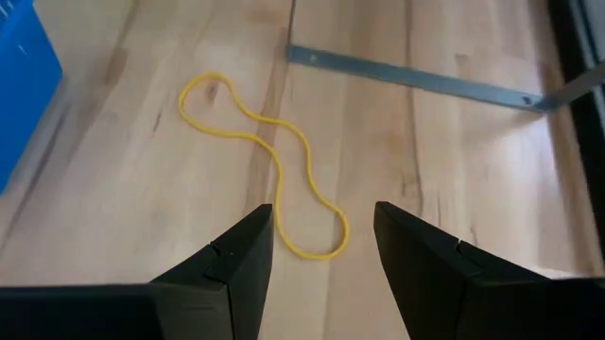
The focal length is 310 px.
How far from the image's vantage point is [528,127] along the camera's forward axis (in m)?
0.236

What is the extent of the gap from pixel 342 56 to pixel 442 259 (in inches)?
7.75

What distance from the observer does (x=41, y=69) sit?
0.171 m

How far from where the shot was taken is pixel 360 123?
216 millimetres

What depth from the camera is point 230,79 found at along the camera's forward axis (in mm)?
214

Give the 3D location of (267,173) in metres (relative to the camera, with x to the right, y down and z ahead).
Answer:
(-0.021, 0.003, 0.194)

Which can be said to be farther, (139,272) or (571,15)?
(571,15)

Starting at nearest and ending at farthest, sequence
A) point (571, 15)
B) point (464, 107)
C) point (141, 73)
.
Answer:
1. point (141, 73)
2. point (464, 107)
3. point (571, 15)

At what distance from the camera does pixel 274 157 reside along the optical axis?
7.82 inches

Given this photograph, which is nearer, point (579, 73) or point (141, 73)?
point (141, 73)

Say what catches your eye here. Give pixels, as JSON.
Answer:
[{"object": "yellow band", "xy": [282, 168]}]

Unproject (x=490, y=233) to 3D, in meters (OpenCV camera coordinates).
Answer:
(0.125, 0.043, 0.201)

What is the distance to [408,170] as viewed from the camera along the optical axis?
0.685ft

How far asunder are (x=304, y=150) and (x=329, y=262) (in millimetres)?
72

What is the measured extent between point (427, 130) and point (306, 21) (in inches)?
4.97

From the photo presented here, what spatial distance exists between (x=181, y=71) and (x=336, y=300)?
179 mm

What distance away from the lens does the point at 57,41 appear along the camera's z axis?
0.206 m

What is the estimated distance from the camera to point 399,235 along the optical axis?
87 millimetres
